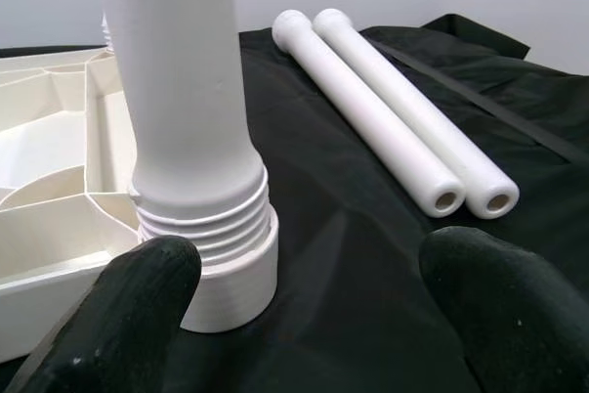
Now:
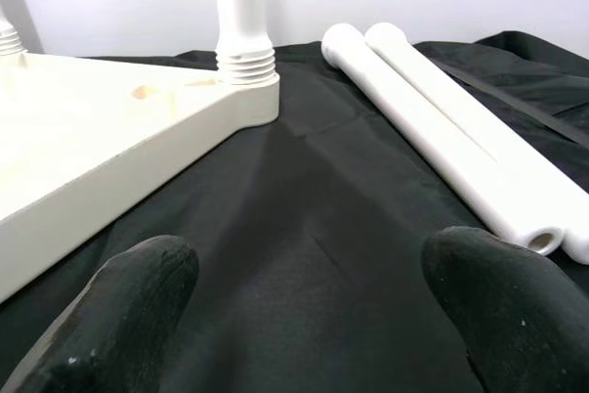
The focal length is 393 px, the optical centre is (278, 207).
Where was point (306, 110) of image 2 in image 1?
[253, 94]
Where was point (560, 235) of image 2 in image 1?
[461, 193]
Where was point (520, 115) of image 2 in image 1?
[450, 93]
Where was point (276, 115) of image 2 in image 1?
hidden
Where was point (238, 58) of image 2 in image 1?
hidden
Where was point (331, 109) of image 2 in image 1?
[277, 92]
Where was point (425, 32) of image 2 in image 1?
[374, 18]
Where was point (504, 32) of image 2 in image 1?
[446, 15]
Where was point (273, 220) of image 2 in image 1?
hidden
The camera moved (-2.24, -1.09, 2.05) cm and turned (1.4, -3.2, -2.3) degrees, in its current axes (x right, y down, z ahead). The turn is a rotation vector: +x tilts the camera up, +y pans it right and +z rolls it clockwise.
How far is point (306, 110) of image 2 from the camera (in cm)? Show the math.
Same point in image 1: (253, 94)
Lens distortion: small
Corrected for the turn = (253, 94) rotated by (-1.4, 3.2, 2.3) degrees = (279, 104)
Shift in x = 279 - 306 = -27 px
Pixels from centre = 279 - 278 = 1 px
Depth = (focal length · move right - pixels from centre · move ahead) / shift = (393 · (-2.24) - 1 · 2.05) / (-27) = (-880.32 - 2.05) / (-27) = -882.37 / (-27) = 32.7 cm
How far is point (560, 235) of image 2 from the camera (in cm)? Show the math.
Same point in image 1: (461, 193)
Lens distortion: small
Corrected for the turn = (461, 193) rotated by (-1.4, 3.2, 2.3) degrees = (489, 210)
Shift in x = 489 - 560 = -71 px
Pixels from centre = 489 - 278 = 211 px
Depth = (focal length · move right - pixels from centre · move ahead) / shift = (393 · (-2.24) - 211 · 2.05) / (-71) = (-880.32 - 432.55) / (-71) = -1312.87 / (-71) = 18.5 cm
